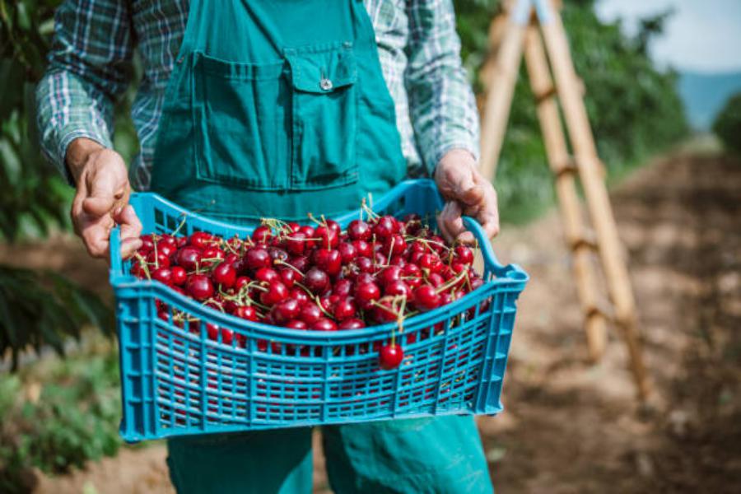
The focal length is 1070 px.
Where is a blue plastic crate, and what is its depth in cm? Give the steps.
Location: (305, 358)
Edges: (120, 355), (509, 342)
Apparent size = sqrt((509 - 120)**2 + (355 - 342)**2) = 389 px
Physical size ~ 45.8 cm
Depth = focal length * physical size / apparent size = 1070 * 45.8 / 389 = 126.0 cm
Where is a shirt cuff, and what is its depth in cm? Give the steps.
Location: (66, 144)
Edges: (56, 165), (94, 131)
Apparent size = sqrt((94 - 56)**2 + (165 - 131)**2) = 51 px
Physical size ~ 7.1 cm
Depth = focal length * physical size / apparent size = 1070 * 7.1 / 51 = 149.0 cm
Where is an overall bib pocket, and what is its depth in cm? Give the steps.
Location: (323, 116)
Edges: (323, 45), (323, 187)
Apparent size = 187 - 45 = 142 px
Physical size ~ 19.9 cm
Depth = focal length * physical size / apparent size = 1070 * 19.9 / 142 = 150.0 cm
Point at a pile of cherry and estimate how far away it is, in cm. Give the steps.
Location: (314, 275)
Edges: (131, 270), (482, 280)
Apparent size = sqrt((482 - 131)**2 + (280 - 270)**2) = 351 px
Physical size ~ 44.7 cm
Depth = focal length * physical size / apparent size = 1070 * 44.7 / 351 = 136.3 cm
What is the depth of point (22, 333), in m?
1.806
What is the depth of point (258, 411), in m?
1.278
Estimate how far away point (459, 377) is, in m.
1.309
